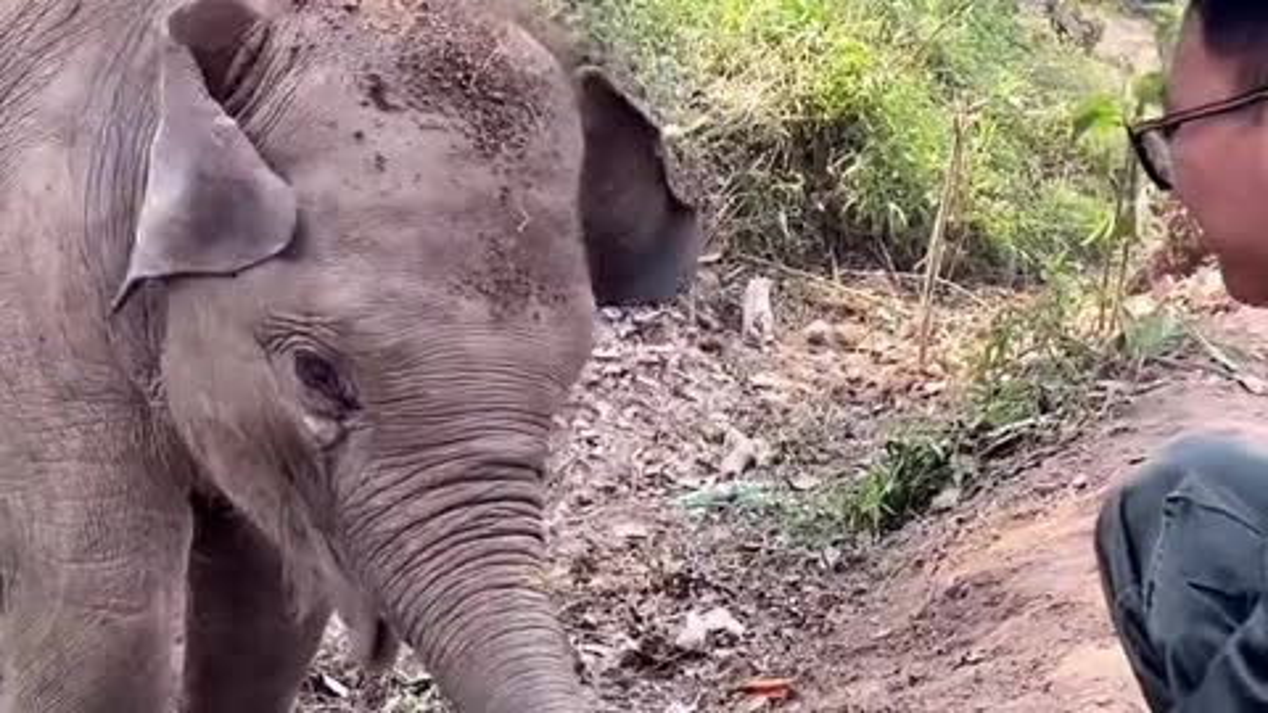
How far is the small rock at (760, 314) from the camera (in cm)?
949.2
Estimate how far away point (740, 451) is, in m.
8.156
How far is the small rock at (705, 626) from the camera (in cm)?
677.3
